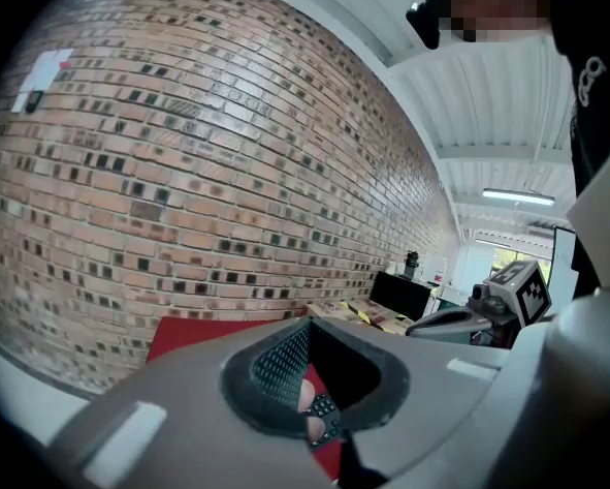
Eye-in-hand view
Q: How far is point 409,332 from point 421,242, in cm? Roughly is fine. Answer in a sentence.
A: Taking depth into account, point 409,332 and point 421,242 are 190cm apart.
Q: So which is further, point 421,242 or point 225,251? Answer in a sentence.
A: Between point 421,242 and point 225,251, the more distant from the lens is point 421,242.
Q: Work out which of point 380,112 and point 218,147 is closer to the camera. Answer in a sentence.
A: Comparing point 380,112 with point 218,147, the nearer to the camera is point 218,147.
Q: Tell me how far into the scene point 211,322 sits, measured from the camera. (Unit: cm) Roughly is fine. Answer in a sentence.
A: Judging by eye, point 211,322 is 53cm from the camera.
